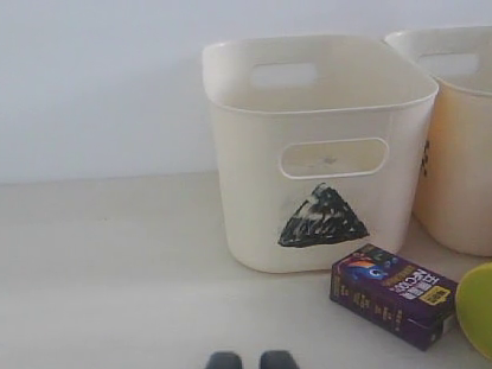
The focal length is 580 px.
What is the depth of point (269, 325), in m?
0.428
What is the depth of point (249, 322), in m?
0.432
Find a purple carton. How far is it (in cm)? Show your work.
Position in the image: (403, 297)
Edges: (334, 263), (453, 323)
Span in the image = √((453 - 334)² + (323 - 263)²) = 133 px
Actual span ≈ 9.4 cm
Distance from the camera = focal length × actual span / span in the image = 580 × 9.4 / 133 = 41.0 cm
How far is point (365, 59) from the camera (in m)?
0.586
